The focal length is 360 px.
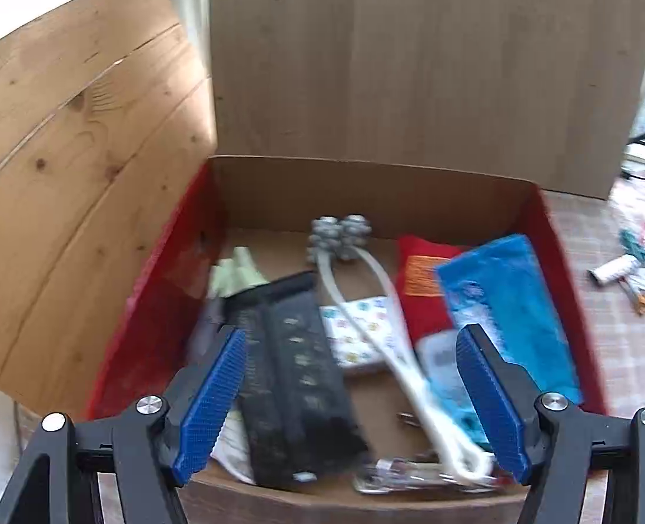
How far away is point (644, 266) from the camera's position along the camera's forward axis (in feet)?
0.994

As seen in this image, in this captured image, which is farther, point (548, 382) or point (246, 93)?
point (246, 93)

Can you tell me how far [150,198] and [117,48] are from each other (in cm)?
16.2

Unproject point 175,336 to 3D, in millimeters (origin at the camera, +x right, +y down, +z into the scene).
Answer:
(-111, 57, 254)

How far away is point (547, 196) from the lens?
0.386 metres

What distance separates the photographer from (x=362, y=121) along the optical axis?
1.260 feet

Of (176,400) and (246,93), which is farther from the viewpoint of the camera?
(246,93)

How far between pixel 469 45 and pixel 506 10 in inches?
2.36

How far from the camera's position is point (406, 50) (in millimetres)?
324

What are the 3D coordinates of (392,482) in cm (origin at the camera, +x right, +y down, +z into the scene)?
(3.5, 12.2, 17.0)

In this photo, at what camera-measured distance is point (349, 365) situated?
24.3 cm

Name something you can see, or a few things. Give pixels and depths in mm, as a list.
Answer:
- blue Vinda wipes pack (505, 305): 209 mm
- red cardboard box (155, 288): 227 mm
- black pouch (299, 376): 223 mm
- white massager (416, 393): 212 mm
- red packet (420, 282): 268 mm

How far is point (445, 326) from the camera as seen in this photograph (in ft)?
0.797

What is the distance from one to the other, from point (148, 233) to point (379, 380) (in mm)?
254

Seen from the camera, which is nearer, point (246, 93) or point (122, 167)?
point (122, 167)

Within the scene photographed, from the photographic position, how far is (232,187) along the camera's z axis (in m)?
0.321

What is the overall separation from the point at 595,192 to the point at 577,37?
21.0 cm

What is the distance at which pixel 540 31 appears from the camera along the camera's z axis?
27.5cm
